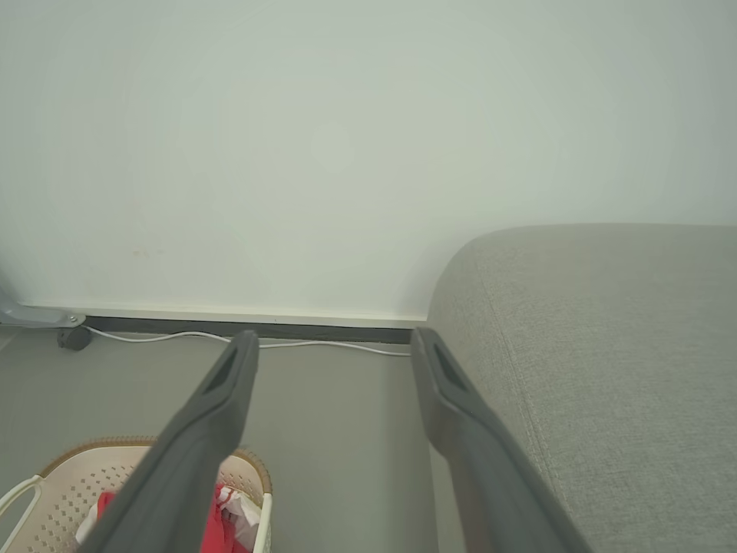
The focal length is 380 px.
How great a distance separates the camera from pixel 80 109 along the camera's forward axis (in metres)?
0.581

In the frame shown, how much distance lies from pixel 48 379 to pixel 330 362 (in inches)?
23.59

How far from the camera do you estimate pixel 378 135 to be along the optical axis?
1.978 ft

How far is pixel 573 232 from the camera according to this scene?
1.600 feet

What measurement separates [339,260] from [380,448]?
1.133 feet

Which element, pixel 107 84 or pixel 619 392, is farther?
pixel 107 84

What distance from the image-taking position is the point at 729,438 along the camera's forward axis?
229mm

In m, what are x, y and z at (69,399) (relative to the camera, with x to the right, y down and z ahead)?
(-0.591, 0.242, 0.671)

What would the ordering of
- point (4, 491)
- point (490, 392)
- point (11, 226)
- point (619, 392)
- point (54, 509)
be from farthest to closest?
point (11, 226)
point (4, 491)
point (54, 509)
point (490, 392)
point (619, 392)

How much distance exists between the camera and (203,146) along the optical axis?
2.017 ft

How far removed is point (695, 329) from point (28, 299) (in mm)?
1171

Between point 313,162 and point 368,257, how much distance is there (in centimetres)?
20.1

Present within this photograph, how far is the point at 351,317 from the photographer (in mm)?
807

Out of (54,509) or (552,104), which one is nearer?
(54,509)

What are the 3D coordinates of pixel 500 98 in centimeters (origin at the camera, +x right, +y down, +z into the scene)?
(18.2, -24.9, 57.3)

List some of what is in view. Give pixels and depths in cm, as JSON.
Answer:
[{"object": "seat", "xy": [644, 362], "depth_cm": 28.6}, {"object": "basket", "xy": [91, 480], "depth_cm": 44.3}]

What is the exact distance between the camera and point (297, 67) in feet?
1.811

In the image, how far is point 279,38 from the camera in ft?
1.749
